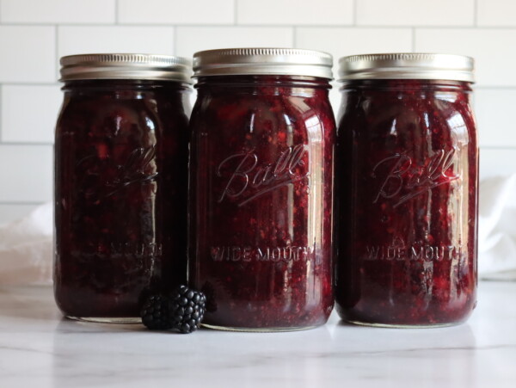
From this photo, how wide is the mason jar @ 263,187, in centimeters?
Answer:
about 8.7 centimeters
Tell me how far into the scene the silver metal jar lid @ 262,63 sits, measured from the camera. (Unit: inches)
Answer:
about 32.9 inches
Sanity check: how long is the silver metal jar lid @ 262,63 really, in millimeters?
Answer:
about 86 millimeters
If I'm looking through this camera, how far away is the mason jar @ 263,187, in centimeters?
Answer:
about 83.4 centimeters
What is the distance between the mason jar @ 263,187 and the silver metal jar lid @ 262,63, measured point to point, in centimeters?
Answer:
about 7.8 centimeters
